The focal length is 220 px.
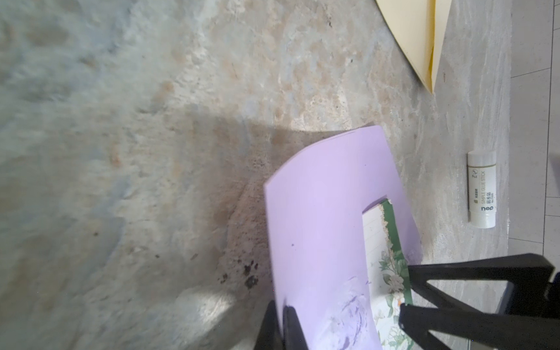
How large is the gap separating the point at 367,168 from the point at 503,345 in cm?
10.4

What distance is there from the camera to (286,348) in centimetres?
6.4

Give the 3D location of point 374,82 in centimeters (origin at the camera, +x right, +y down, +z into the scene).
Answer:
(6.5, -5.9, 15.4)

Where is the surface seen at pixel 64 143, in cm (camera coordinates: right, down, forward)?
(-6.1, -0.8, 6.1)

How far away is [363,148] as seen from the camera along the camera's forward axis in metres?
0.15

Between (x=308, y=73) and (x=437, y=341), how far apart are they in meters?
0.16

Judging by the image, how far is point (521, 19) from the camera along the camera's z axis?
0.46m

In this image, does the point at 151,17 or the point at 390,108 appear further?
the point at 390,108

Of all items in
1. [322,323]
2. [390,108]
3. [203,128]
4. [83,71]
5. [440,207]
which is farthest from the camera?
[440,207]

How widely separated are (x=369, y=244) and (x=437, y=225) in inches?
5.15

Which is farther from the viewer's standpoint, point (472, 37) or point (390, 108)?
point (472, 37)

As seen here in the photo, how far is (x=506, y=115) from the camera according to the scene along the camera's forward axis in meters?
0.42

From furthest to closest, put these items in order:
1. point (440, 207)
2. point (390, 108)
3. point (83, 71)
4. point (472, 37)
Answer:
point (472, 37)
point (440, 207)
point (390, 108)
point (83, 71)

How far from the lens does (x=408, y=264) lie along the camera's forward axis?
18.3 cm

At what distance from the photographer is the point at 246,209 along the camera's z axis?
0.09 metres

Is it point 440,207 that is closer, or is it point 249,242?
point 249,242

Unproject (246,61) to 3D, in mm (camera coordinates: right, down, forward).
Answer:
(-14, -45, 95)

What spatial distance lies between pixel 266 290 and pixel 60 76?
0.336 feet

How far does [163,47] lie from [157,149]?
1.30 inches

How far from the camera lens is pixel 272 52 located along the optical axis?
10.3cm

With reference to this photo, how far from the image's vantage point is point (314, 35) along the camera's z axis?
0.12 m

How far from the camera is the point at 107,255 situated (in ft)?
0.21
